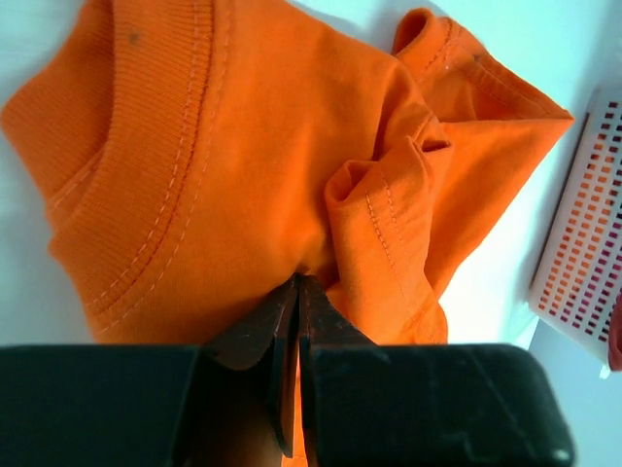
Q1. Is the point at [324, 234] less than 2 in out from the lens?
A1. No

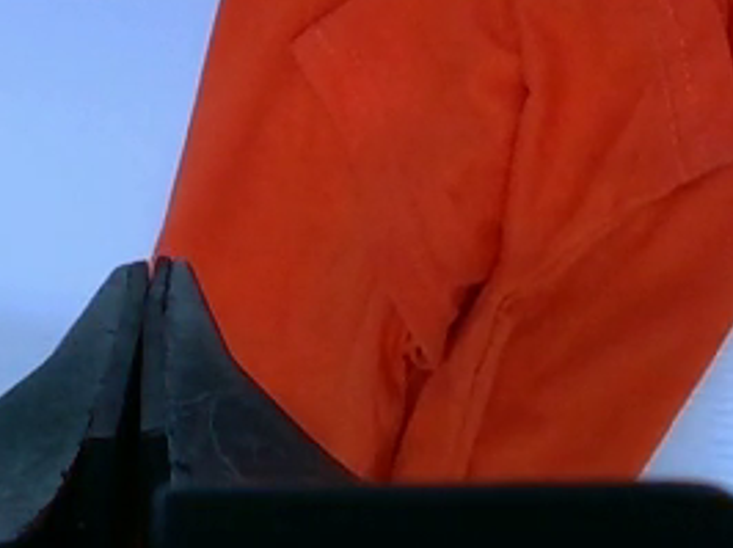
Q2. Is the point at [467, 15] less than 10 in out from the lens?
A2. No

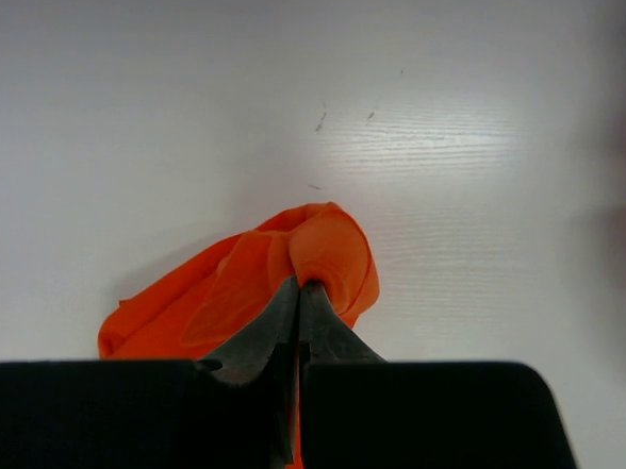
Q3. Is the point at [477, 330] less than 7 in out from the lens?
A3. No

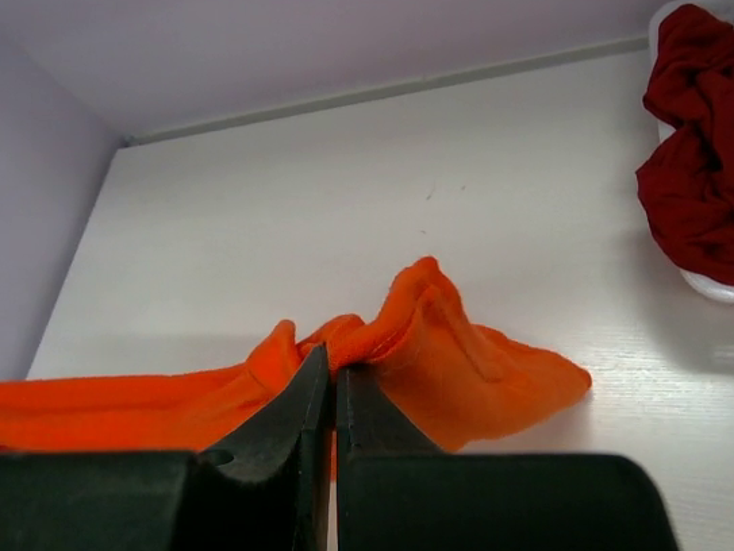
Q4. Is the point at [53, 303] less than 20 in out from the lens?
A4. No

